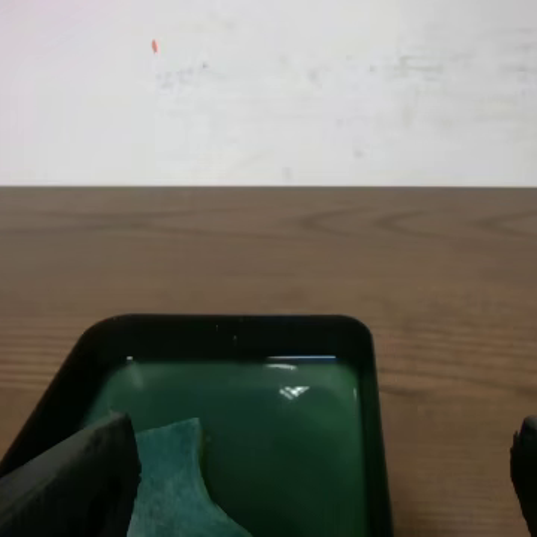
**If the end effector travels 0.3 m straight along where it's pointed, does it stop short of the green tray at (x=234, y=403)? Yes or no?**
No.

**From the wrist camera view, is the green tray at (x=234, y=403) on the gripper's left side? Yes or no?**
Yes.

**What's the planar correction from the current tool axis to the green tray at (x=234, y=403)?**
Left: 0.058 m; down: 0.142 m.

